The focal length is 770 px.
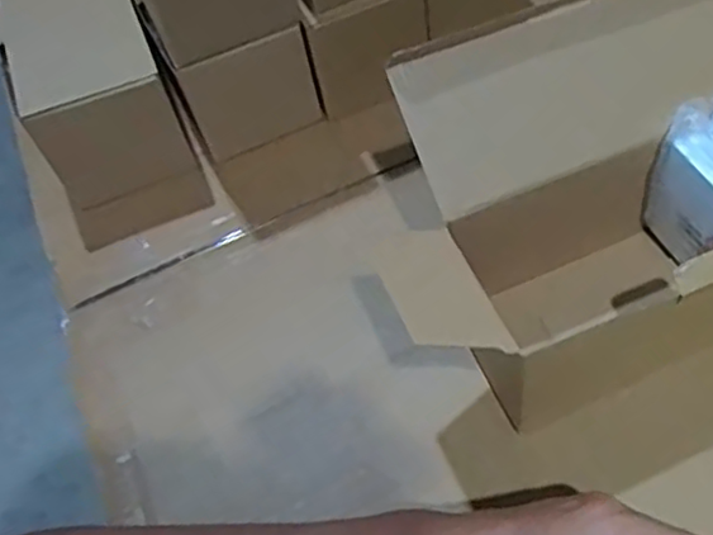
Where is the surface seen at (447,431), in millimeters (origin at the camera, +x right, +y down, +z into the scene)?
(55, 95, 455)

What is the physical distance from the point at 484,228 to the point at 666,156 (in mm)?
118

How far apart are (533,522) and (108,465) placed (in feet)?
0.84

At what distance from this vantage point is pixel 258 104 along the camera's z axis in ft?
1.89

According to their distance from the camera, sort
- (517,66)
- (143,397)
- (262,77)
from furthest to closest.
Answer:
(262,77)
(143,397)
(517,66)

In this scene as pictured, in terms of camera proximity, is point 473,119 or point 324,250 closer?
point 473,119

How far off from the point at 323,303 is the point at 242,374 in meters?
0.07

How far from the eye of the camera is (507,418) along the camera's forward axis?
450mm

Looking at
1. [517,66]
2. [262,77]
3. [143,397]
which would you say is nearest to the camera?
[517,66]

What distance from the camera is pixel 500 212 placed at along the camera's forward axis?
43.0cm

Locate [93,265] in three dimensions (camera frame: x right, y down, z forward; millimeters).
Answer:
(-181, -3, 562)

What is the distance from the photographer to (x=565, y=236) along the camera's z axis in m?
0.47

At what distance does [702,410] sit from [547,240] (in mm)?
133

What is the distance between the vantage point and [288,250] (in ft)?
1.79

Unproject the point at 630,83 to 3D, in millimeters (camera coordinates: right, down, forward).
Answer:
(169, -114, 453)

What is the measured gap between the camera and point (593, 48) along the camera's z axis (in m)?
0.43

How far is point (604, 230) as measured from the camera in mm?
484

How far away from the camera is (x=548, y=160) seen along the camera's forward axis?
0.46 m

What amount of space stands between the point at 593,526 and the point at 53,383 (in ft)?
4.22

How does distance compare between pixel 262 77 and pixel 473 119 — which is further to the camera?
pixel 262 77

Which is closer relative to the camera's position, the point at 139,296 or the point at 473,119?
the point at 473,119

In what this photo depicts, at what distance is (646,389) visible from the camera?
44.4 cm

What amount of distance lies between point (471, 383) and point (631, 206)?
15.1 cm
